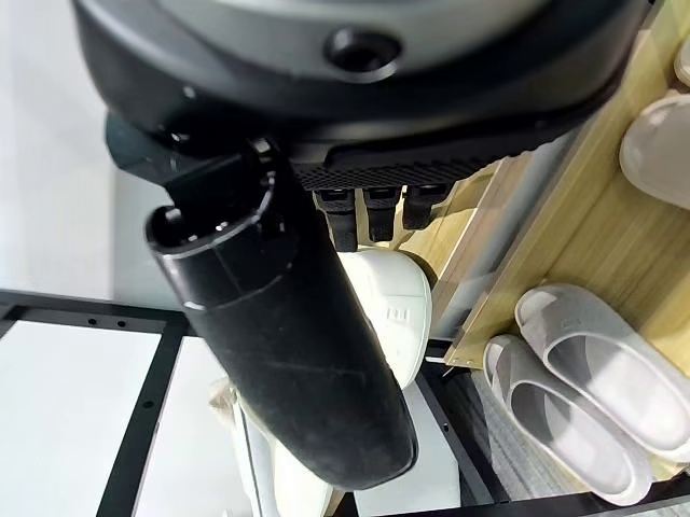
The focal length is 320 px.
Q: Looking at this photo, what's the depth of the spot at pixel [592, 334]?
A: 35.0 centimeters
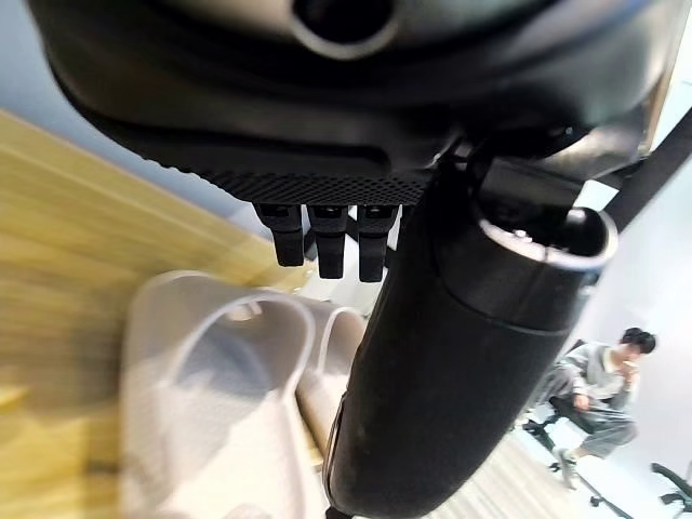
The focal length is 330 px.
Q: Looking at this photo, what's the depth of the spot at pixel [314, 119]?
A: 4.9 centimeters
